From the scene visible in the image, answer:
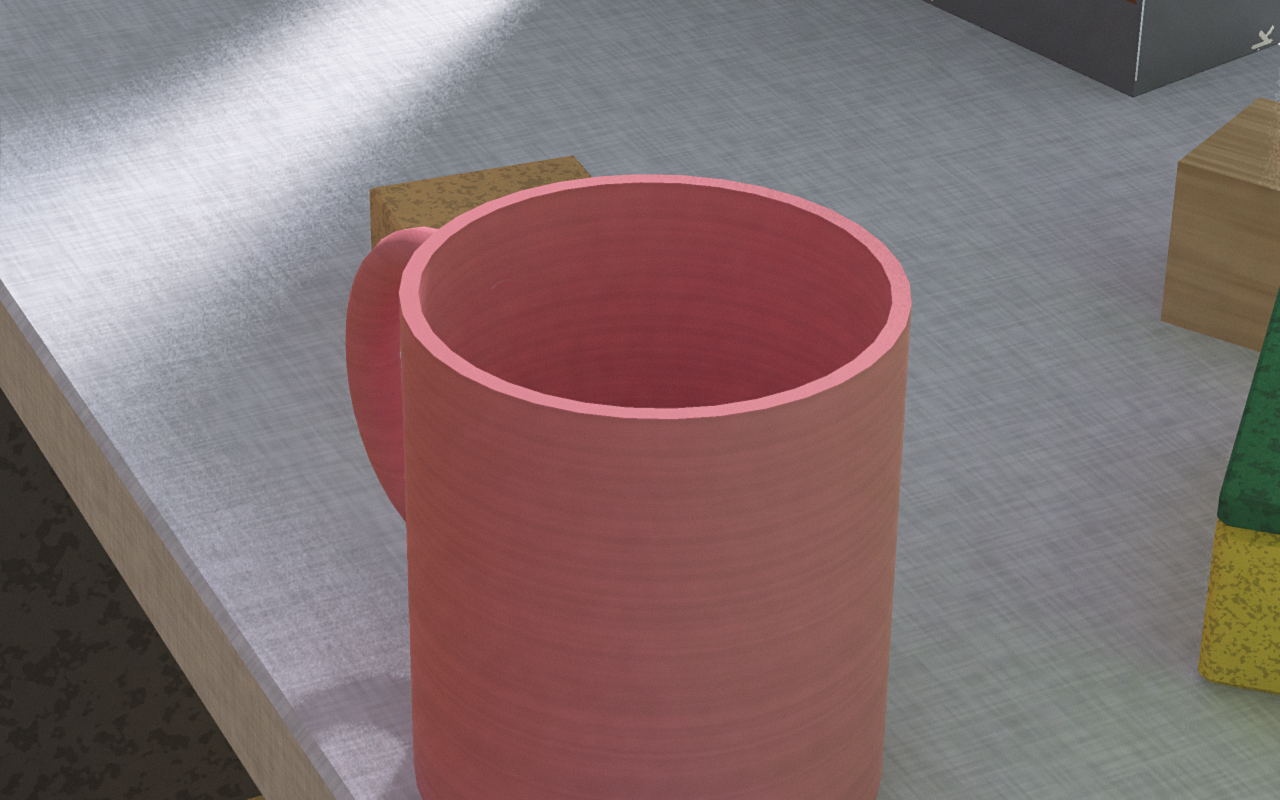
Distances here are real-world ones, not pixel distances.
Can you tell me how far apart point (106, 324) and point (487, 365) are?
0.543 feet

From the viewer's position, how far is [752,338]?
0.54 m

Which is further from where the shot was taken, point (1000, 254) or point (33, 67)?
point (33, 67)

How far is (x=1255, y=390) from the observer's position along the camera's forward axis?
0.57m

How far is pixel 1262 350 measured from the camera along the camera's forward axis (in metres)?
0.58

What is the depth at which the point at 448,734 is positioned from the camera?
50.8cm

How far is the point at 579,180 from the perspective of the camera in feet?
1.72

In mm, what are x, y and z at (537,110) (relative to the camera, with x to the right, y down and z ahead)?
(-25, -70, 762)

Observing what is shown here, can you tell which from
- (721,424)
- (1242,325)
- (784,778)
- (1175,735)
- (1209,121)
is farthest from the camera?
(1209,121)

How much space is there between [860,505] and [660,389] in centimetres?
7.0

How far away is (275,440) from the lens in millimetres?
628

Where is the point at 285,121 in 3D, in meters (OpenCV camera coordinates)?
(-0.085, -0.067, 0.755)

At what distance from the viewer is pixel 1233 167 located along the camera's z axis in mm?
653

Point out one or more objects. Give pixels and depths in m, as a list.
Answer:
- mug (640, 527): 0.468 m

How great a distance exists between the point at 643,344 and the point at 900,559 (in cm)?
8.2

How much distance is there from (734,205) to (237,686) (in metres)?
0.13

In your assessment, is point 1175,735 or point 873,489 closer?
point 873,489

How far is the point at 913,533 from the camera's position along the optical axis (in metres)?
0.60
